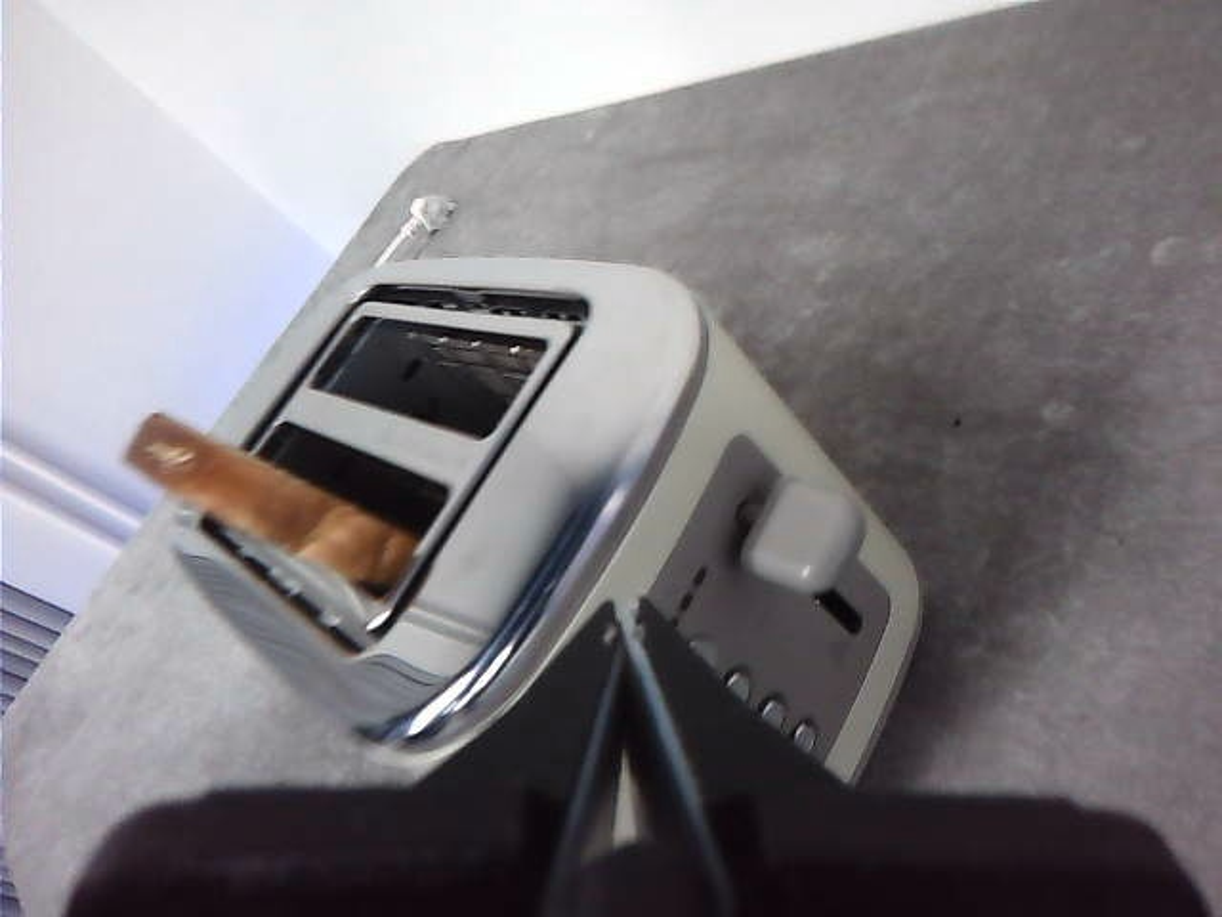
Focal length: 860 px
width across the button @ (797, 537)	1.0 inches
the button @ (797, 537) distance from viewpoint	8.7 inches
